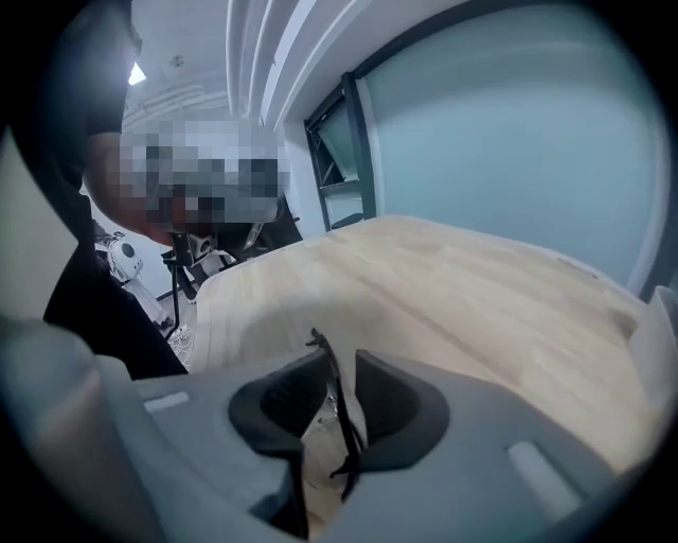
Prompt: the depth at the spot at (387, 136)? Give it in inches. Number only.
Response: 35.5

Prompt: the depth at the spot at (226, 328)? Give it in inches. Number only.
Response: 8.8

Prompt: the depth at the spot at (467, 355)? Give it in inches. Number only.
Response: 5.0

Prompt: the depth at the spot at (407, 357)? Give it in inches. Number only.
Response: 5.7

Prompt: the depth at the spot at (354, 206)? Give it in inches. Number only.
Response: 62.5

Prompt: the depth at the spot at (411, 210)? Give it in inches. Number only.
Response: 40.5

